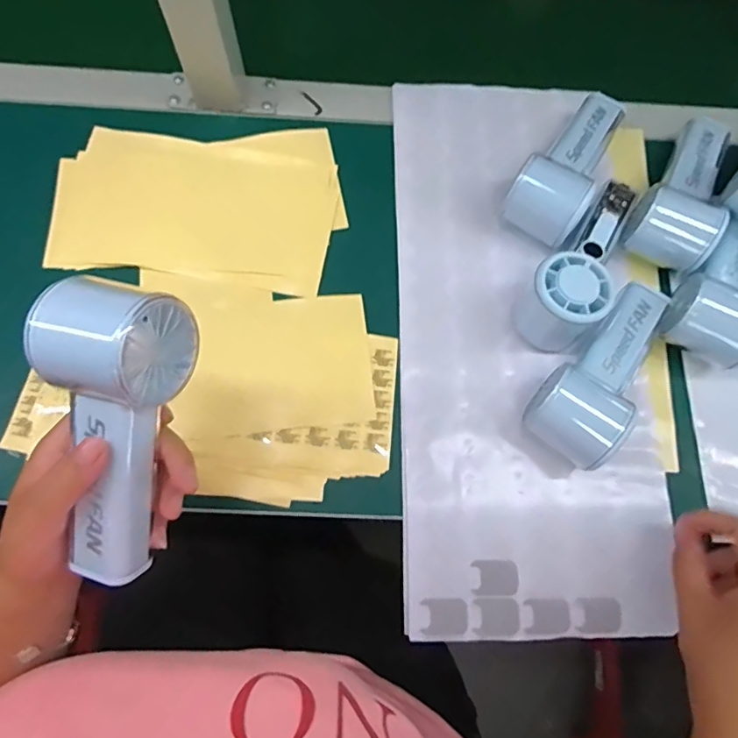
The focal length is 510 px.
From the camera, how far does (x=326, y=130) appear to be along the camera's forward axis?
47.1cm

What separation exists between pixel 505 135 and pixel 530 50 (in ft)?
0.81

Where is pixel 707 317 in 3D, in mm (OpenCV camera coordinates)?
(258, -39, 392)

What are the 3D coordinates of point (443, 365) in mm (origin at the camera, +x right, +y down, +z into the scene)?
(59, -3, 412)

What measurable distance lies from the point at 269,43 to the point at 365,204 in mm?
310

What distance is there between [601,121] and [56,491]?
1.603ft

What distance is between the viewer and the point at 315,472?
0.38 metres

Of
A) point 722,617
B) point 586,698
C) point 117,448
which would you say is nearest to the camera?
point 117,448

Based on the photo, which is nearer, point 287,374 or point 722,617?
point 722,617

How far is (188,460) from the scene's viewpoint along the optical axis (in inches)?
10.90

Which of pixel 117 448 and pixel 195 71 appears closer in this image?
pixel 117 448

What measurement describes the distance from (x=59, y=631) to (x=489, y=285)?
393 millimetres

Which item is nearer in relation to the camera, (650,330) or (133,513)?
(133,513)

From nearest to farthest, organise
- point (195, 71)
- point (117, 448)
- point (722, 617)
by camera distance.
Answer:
point (117, 448)
point (722, 617)
point (195, 71)

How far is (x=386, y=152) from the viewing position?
1.521 ft

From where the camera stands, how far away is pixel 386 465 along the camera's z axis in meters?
0.38

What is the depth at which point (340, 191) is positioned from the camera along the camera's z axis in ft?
1.48

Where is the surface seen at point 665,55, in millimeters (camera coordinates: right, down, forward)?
(350, -370, 608)

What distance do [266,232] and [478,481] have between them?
10.55 inches

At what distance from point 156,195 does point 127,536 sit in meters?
0.30

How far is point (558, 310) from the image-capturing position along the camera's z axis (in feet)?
1.19

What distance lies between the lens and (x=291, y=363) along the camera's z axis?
1.338 feet

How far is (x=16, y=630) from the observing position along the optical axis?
295 millimetres
